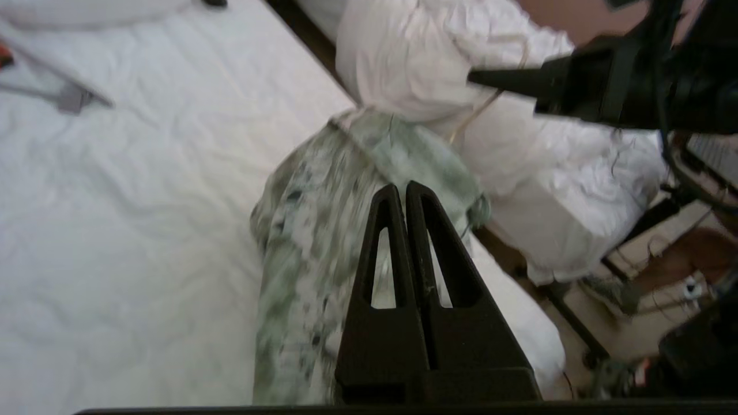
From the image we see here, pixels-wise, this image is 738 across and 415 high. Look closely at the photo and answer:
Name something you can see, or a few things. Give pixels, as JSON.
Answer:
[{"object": "blurred shirt", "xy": [312, 230]}]

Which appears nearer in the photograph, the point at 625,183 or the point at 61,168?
the point at 61,168

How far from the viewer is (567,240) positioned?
113.7 centimetres

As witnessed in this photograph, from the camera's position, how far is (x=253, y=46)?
2.888 feet

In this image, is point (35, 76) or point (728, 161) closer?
point (35, 76)

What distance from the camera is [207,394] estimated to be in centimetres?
44.7

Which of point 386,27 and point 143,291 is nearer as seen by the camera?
point 143,291

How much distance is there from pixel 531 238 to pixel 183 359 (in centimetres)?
108.1

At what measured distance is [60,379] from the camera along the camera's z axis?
40.3 cm

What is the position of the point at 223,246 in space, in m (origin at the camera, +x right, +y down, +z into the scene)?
(-0.218, 0.048, 0.564)

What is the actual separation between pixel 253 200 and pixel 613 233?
104.6 centimetres

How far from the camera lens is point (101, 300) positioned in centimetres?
46.0

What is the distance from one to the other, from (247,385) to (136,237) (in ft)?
0.847

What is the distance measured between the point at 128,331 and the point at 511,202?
42.81 inches

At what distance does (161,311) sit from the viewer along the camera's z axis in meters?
0.478

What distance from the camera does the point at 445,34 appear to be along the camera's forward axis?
1.253 m

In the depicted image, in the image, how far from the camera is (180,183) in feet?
1.954

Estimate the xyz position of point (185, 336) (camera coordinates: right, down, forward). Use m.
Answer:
(-0.232, 0.154, 0.473)
